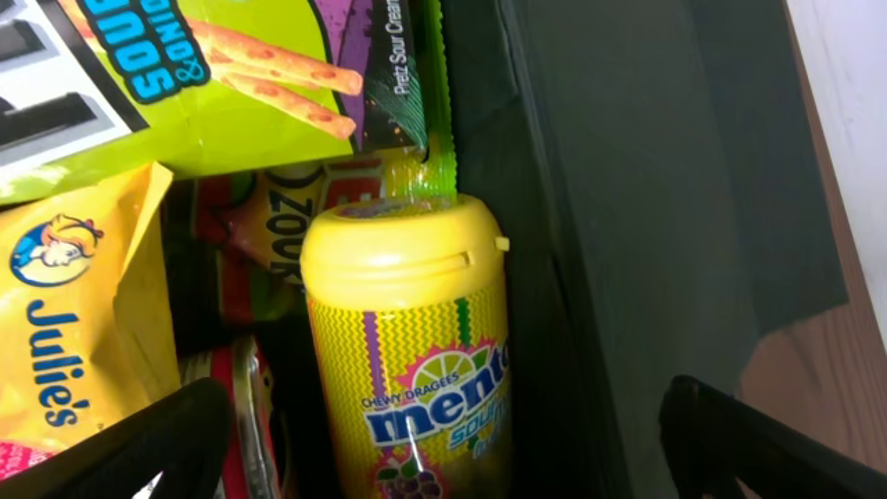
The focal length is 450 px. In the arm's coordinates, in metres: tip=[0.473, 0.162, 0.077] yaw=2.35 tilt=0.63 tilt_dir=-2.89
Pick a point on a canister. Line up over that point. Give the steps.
Canister: pixel (409, 345)
Spot straight below the gripper: (413, 394)
Error right in the picture ≈ -0.002 m
Error up in the picture ≈ 0.012 m
Picture right, in the arm's axes = (cos(yaw), sin(yaw)) = (cos(2.35), sin(2.35)) = (-0.703, 0.711)
Picture up, in the arm's axes = (-sin(yaw), cos(yaw)) = (-0.711, -0.703)
Move = error right * picture right + error up * picture up = -0.002 * (-0.703, 0.711) + 0.012 * (-0.711, -0.703) = (-0.007, -0.010) m
Target = tip + move = (0.473, 0.162) + (-0.007, -0.010) = (0.466, 0.152) m
Length of the move = sqrt((-0.007)^2 + (-0.010)^2) = 0.012 m
Lined up to begin with (within 0.02 m)? 0.012 < 0.02, so yes
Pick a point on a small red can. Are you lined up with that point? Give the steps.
Small red can: pixel (254, 433)
Spot straight below the gripper: (413, 394)
Error right in the picture ≈ -0.037 m
Error up in the picture ≈ -0.007 m
Picture right, in the arm's axes = (cos(yaw), sin(yaw)) = (cos(2.35), sin(2.35)) = (-0.703, 0.711)
Picture up, in the arm's axes = (-sin(yaw), cos(yaw)) = (-0.711, -0.703)
Move = error right * picture right + error up * picture up = -0.037 * (-0.703, 0.711) + (-0.007) * (-0.711, -0.703) = (0.031, -0.021) m
Target = tip + move = (0.473, 0.162) + (0.031, -0.021) = (0.504, 0.141) m
Length of the move = sqrt(0.031^2 + (-0.021)^2) = 0.037 m
Lined up (within 0.02 m)? 0.037 >= 0.02, so no
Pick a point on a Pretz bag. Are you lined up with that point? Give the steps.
Pretz bag: pixel (277, 69)
Spot straight below the gripper: (413, 394)
Error right in the picture ≈ -0.036 m
Error up in the picture ≈ 0.073 m
Picture right, in the arm's axes = (cos(yaw), sin(yaw)) = (cos(2.35), sin(2.35)) = (-0.703, 0.711)
Picture up, in the arm's axes = (-sin(yaw), cos(yaw)) = (-0.711, -0.703)
Move = error right * picture right + error up * picture up = -0.036 * (-0.703, 0.711) + 0.073 * (-0.711, -0.703) = (-0.027, -0.077) m
Target = tip + move = (0.473, 0.162) + (-0.027, -0.077) = (0.446, 0.085) m
Length of the move = sqrt((-0.027)^2 + (-0.077)^2) = 0.082 m
Lined up (within 0.02 m)? 0.082 >= 0.02, so no
